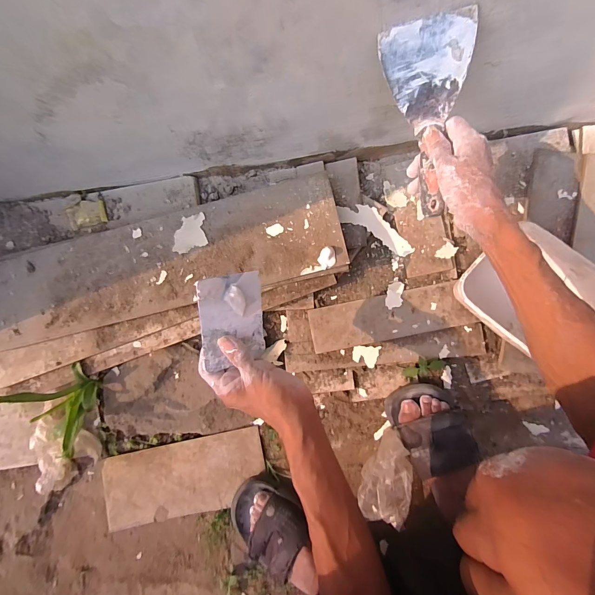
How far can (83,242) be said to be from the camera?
1.821 feet

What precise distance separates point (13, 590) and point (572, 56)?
1270mm

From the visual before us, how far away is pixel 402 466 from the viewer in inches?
21.17

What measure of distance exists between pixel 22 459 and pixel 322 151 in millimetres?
779

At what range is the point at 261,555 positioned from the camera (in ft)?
1.74

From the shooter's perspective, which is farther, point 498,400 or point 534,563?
point 498,400

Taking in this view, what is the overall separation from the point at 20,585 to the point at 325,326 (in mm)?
779

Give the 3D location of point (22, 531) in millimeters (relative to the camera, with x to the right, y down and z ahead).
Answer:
(-535, 457, 647)

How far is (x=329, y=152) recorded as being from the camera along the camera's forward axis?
1.813 ft

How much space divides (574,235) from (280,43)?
502 mm

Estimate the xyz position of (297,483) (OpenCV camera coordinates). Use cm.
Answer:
(0.1, 19.5, 33.6)

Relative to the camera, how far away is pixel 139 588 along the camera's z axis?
0.60m

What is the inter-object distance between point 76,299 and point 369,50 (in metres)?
0.54

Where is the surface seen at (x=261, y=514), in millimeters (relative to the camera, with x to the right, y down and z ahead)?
(-59, 363, 538)

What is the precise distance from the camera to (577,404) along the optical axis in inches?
11.96

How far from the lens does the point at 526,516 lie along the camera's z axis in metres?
0.16

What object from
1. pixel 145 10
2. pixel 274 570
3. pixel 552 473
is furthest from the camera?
pixel 274 570

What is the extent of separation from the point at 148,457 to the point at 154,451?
0.01 meters

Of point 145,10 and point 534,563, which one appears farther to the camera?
point 145,10

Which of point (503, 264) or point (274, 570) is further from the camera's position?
point (274, 570)

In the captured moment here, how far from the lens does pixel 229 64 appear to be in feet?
1.22

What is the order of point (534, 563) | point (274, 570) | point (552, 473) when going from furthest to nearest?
point (274, 570), point (552, 473), point (534, 563)

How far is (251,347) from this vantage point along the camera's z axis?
0.40 metres
